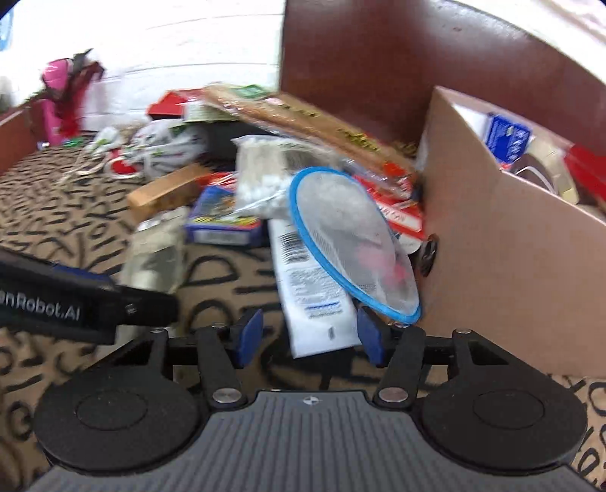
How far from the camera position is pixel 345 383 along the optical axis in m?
0.14

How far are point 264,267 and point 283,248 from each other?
22mm

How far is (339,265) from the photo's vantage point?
125mm

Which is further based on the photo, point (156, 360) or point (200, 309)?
point (200, 309)

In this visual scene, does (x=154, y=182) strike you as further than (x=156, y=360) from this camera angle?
Yes

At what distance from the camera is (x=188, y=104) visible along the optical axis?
24.0cm

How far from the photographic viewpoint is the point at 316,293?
0.17 metres

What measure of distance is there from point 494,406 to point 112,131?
468 millimetres

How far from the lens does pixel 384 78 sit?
0.945 ft

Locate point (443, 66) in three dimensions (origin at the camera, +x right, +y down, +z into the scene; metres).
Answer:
(0.156, -0.213, 0.256)

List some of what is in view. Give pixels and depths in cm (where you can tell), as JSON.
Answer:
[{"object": "blue-rimmed mesh disc", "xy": [352, 242]}, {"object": "white tube", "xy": [311, 287], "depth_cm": 17.2}]

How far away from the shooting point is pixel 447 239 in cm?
12.9

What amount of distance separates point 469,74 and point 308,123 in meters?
0.22

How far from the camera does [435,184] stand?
18.3 centimetres

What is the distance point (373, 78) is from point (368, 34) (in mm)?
58

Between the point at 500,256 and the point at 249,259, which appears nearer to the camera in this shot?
the point at 500,256

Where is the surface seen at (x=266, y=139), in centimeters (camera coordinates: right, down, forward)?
(-3.1, -7.5, 18.3)

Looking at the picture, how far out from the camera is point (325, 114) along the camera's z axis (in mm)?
252
